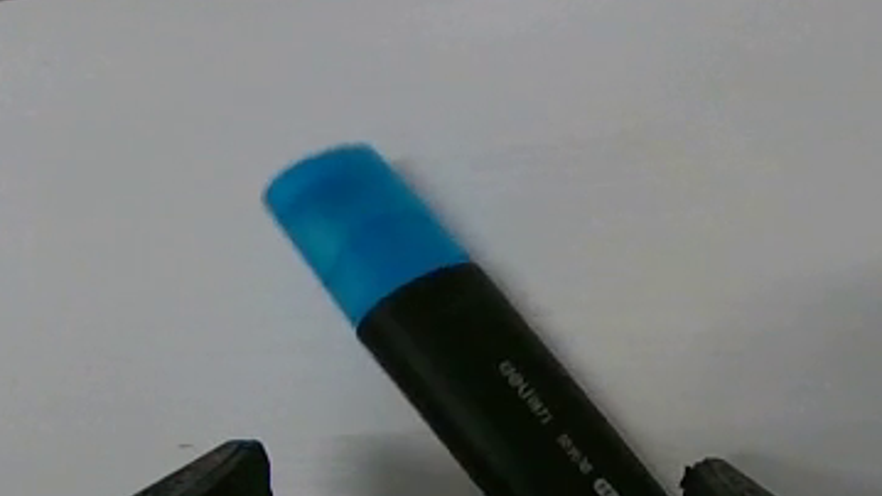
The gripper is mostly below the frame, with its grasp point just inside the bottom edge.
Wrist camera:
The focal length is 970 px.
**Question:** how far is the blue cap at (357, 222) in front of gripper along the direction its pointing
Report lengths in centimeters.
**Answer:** 4cm

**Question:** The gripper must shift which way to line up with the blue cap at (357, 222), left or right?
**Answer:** left

